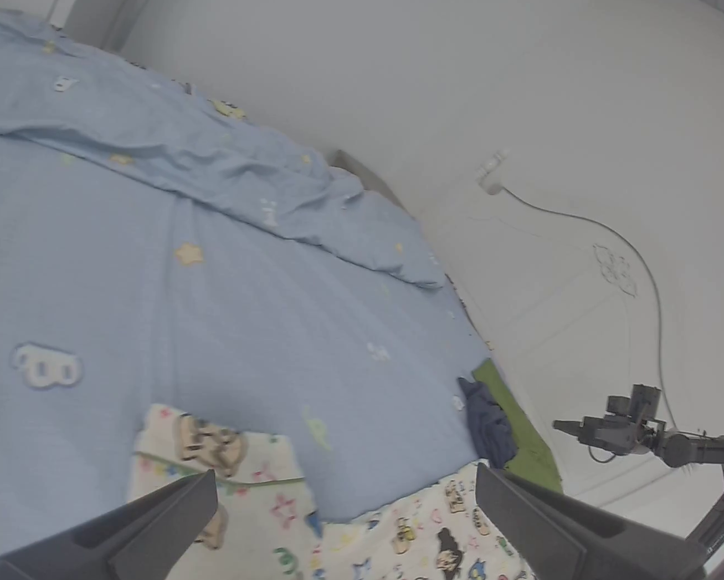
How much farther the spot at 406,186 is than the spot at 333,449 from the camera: 138.1cm.
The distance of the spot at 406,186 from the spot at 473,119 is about 52.0cm.
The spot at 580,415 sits 78.5cm from the camera.
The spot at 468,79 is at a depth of 138.7cm.
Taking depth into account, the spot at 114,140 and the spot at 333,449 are 47.2cm apart.
